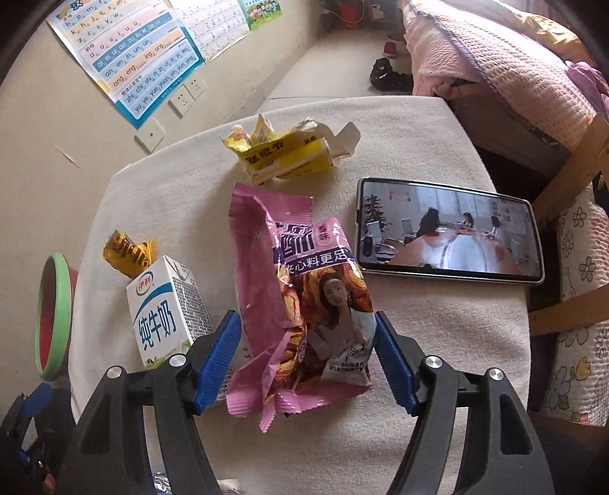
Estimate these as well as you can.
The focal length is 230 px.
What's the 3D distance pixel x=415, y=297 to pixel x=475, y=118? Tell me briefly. Best guess: 11.9in.
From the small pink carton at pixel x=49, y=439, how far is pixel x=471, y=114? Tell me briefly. There isn't a small pink carton in this view.
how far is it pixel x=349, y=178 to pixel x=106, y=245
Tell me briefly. Approximately 8.9in.
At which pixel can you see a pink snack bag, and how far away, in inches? x=300, y=304, 4.2in
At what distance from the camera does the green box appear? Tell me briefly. I can't answer that: there isn't a green box in the photo.
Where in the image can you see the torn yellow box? x=286, y=152
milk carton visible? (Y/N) Y.
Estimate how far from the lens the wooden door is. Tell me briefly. I can't see the wooden door here.
